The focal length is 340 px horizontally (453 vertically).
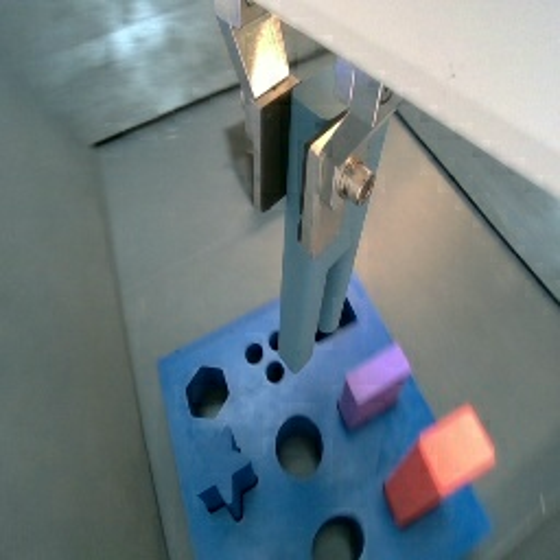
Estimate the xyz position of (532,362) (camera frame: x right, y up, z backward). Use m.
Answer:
(0.295, -0.068, -0.387)

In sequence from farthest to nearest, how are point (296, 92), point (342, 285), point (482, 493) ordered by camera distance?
1. point (482, 493)
2. point (342, 285)
3. point (296, 92)

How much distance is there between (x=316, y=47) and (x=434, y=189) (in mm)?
335

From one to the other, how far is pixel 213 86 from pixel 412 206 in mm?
385

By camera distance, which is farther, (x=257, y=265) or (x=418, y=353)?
(x=257, y=265)

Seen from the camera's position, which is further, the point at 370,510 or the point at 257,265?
the point at 257,265

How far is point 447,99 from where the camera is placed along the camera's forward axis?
2.66 inches

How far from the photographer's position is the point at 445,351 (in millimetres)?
397

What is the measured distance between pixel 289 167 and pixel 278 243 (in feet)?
1.100

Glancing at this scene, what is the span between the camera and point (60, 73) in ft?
1.828

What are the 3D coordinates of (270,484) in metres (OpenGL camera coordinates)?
(-0.003, -0.132, -0.297)

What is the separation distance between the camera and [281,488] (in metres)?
0.295

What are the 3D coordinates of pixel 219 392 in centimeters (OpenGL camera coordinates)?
(-5.9, -9.1, -37.8)

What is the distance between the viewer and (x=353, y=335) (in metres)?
0.356

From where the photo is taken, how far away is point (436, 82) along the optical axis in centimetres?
6.8

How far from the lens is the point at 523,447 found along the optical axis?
34.7 centimetres

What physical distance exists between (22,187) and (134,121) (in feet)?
0.722

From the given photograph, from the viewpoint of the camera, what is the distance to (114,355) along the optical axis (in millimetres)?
392

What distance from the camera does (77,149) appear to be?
545mm

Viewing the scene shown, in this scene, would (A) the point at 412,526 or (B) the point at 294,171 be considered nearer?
(B) the point at 294,171

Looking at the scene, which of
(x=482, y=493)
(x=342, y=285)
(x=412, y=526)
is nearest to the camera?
(x=342, y=285)

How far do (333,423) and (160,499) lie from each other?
183mm
